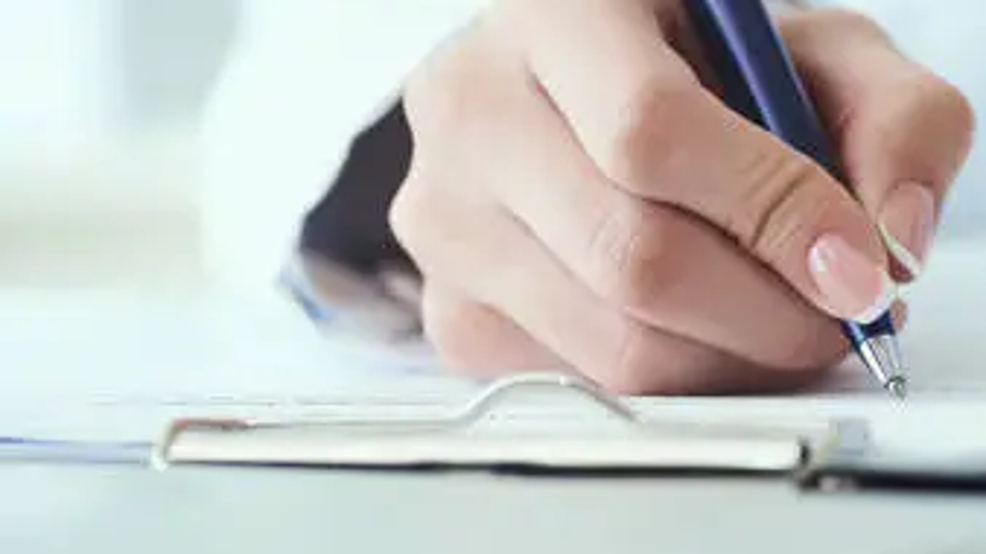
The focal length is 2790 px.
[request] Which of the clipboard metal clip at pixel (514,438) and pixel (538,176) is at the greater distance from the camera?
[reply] Farther: pixel (538,176)
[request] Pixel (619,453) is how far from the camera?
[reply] The depth is 44 centimetres.
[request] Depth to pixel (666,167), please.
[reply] Maybe 53 centimetres.
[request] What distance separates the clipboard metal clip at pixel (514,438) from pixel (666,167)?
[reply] roughly 10 centimetres
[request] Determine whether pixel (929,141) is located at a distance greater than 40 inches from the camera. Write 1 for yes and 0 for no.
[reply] 0
